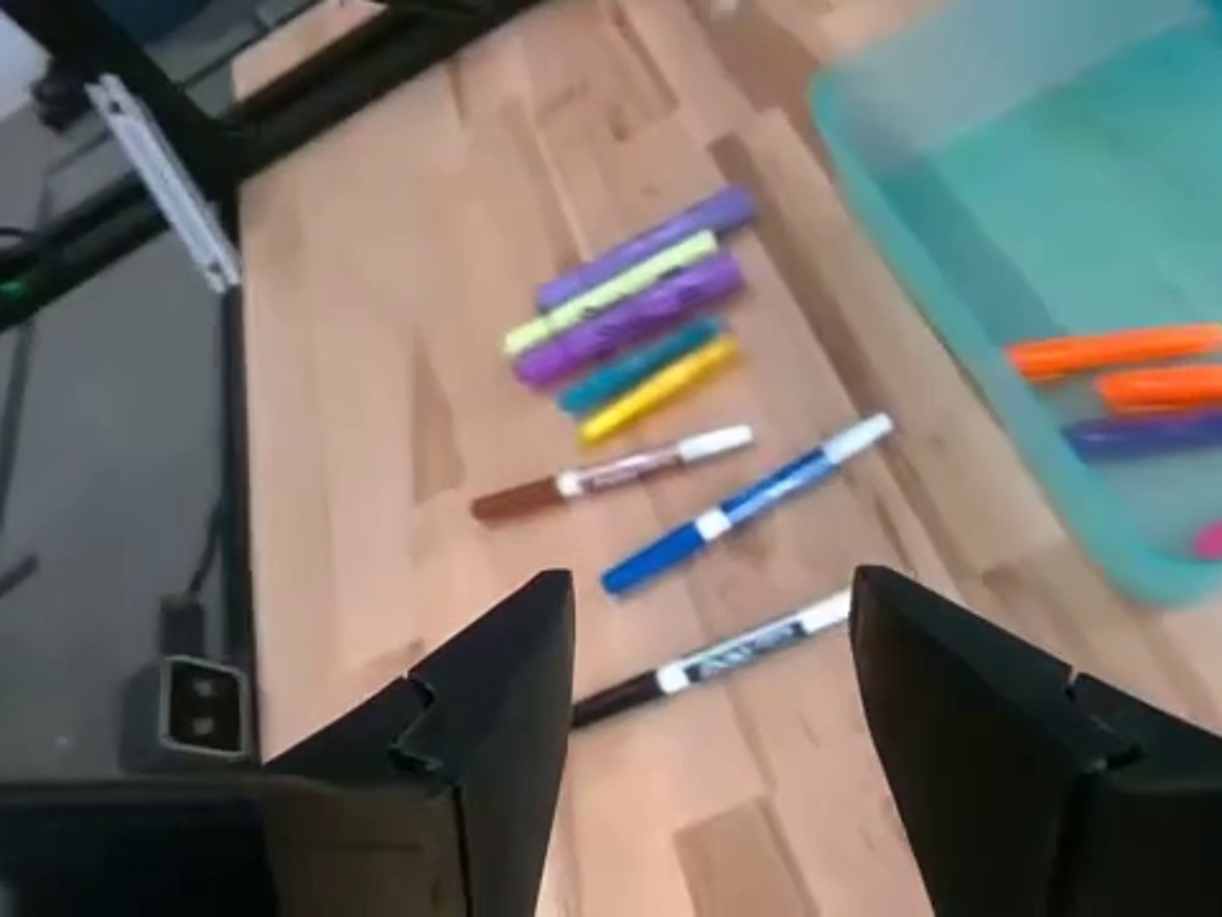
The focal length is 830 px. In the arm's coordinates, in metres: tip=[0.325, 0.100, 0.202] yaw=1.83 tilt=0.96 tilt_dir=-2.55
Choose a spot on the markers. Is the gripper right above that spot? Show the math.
Markers: at (663, 464)
Where the gripper would land: (946, 799)
Gap right in the image: about -0.094 m
Gap up in the image: about 0.142 m
Image right, in the arm's axes = (cos(yaw), sin(yaw)) = (cos(1.83), sin(1.83)) = (-0.256, 0.967)
Image up, in the arm's axes = (-sin(yaw), cos(yaw)) = (-0.967, -0.256)
Move = gap right * image right + gap up * image up = -0.094 * (-0.256, 0.967) + 0.142 * (-0.967, -0.256) = (-0.113, -0.127) m
Goal = tip + move = (0.325, 0.100) + (-0.113, -0.127) = (0.212, -0.027) m
Length of the move = sqrt((-0.113)^2 + (-0.127)^2) = 0.170 m
Lined up (within 0.02 m)? 0.170 >= 0.02, so no
